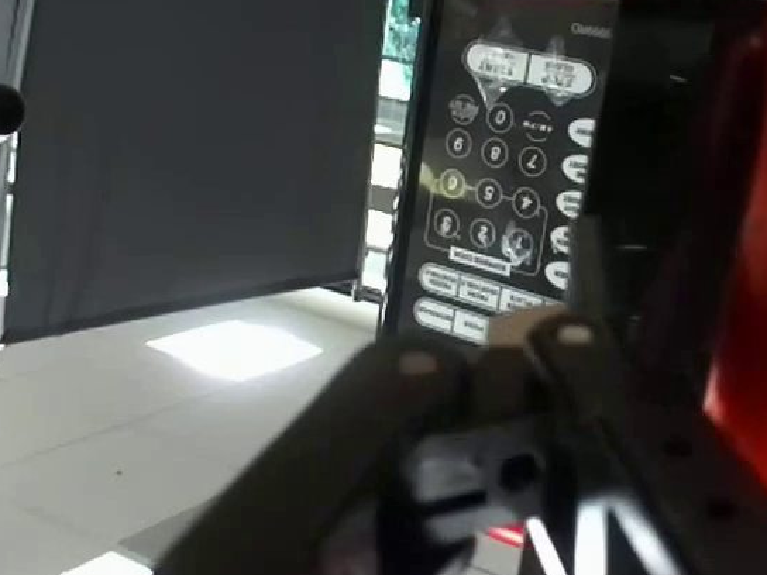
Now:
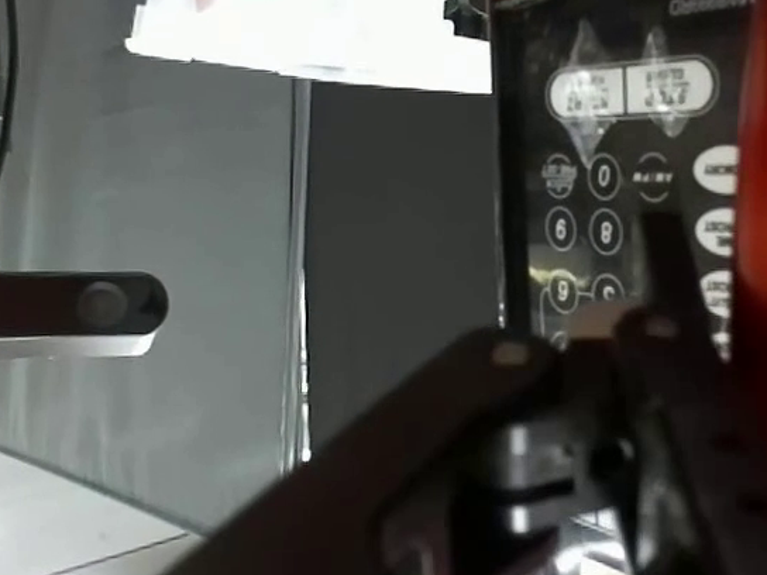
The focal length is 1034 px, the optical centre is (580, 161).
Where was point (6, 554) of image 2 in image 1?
out of view
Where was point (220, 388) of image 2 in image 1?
out of view
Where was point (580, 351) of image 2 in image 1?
on the gripper
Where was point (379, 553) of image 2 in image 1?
on the gripper
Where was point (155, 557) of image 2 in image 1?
out of view
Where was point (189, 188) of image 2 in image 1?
out of view
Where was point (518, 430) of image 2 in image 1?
on the gripper
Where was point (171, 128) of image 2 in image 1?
out of view
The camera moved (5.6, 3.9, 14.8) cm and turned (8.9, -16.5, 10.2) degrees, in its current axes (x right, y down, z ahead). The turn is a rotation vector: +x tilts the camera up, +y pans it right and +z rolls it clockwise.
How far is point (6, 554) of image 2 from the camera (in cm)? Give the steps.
In image 1: out of view, so can't triangulate
Estimated depth ≈ 321.6 cm
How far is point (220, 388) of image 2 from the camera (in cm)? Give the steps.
In image 1: out of view, so can't triangulate
Estimated depth ≈ 145.4 cm
